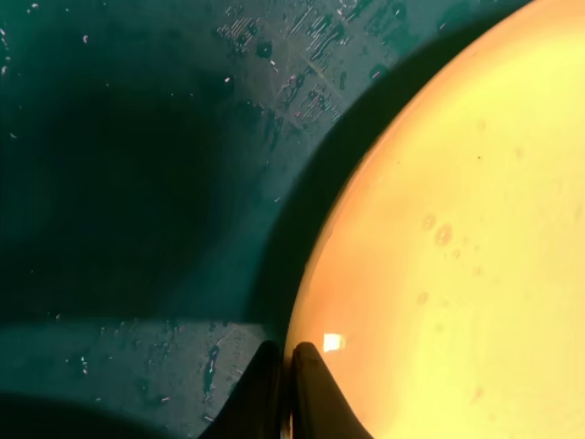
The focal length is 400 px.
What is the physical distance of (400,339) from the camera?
0.365 ft

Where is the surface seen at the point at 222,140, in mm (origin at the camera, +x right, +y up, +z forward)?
(-16, 18, 93)

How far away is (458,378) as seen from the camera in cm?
12.0

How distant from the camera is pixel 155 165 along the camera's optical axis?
3.58 inches

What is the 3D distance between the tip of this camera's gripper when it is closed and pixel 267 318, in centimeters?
1.5

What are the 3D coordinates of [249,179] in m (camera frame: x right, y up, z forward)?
(-0.011, 0.010, 0.096)

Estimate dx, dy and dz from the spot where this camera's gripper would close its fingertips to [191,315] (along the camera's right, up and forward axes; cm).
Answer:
(-2.4, 0.9, 0.8)

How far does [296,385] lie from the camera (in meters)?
0.073

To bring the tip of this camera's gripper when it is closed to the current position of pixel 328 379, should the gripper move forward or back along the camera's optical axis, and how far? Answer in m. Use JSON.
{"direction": "back", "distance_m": 0.022}

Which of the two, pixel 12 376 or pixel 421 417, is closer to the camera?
pixel 12 376

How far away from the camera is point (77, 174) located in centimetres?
8.8

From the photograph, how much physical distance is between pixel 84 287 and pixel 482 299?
0.107 m

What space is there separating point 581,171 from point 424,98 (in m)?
0.053

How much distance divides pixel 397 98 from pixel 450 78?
1.3 cm

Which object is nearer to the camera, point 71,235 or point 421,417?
point 71,235

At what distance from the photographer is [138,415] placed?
0.355ft

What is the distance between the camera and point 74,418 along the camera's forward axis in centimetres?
10.5

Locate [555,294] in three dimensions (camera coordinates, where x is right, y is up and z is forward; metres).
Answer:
(0.080, -0.023, 0.120)

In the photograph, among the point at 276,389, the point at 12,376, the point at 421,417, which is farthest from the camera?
the point at 421,417

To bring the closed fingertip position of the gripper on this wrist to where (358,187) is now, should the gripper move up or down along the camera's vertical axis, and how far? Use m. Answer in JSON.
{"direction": "up", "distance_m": 0.042}

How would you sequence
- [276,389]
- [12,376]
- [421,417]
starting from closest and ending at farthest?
[276,389] < [12,376] < [421,417]

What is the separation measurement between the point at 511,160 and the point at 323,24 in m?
0.060

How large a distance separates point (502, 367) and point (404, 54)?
3.87 inches

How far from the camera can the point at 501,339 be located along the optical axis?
0.393 ft

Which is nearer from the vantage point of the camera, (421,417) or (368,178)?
(368,178)

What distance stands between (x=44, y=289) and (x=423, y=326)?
0.099 metres

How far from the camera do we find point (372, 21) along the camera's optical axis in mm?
92
